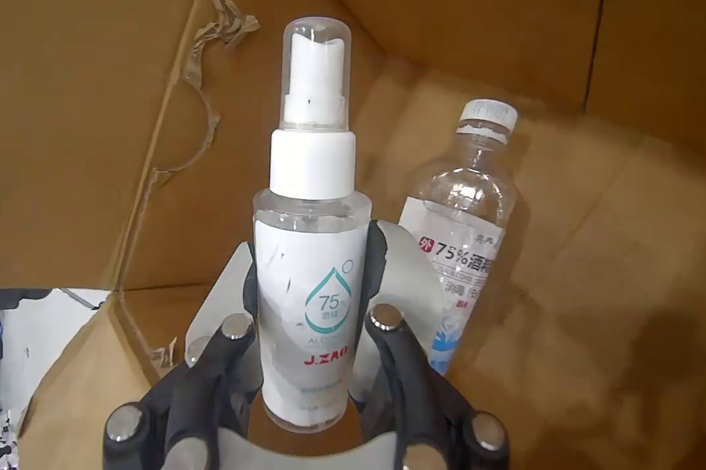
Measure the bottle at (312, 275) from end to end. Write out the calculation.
Real size ≈ 14.5 cm
Opposite edges: (312, 17), (312, 431)
Apparent size = 431 - 17 = 414 px
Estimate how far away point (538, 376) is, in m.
0.18
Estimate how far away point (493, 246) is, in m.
0.17
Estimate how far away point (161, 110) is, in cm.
16.6
